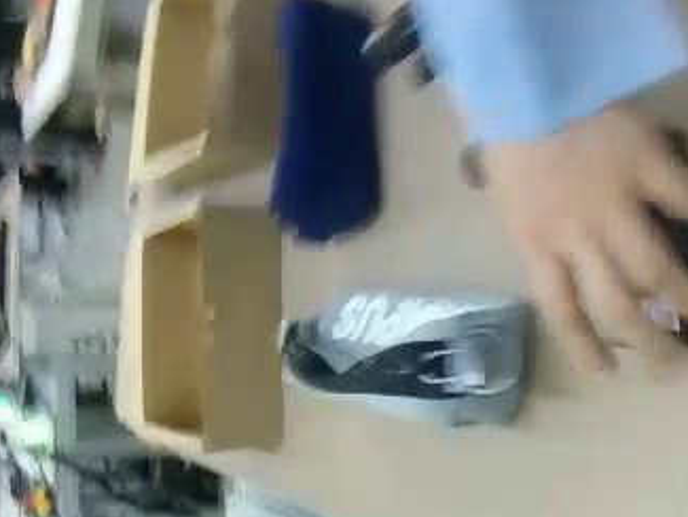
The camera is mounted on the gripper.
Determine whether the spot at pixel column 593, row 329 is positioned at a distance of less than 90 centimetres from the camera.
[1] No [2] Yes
[2] Yes
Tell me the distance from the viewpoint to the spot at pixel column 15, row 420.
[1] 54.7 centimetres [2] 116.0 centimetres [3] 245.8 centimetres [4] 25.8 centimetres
[3] 245.8 centimetres
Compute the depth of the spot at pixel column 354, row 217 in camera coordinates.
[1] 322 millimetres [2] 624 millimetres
[2] 624 millimetres
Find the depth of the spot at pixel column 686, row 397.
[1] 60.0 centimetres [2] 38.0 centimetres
[2] 38.0 centimetres
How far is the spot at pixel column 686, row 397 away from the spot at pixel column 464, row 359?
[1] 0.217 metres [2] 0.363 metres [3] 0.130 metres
[3] 0.130 metres
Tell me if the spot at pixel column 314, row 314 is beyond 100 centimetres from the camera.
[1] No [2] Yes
[1] No
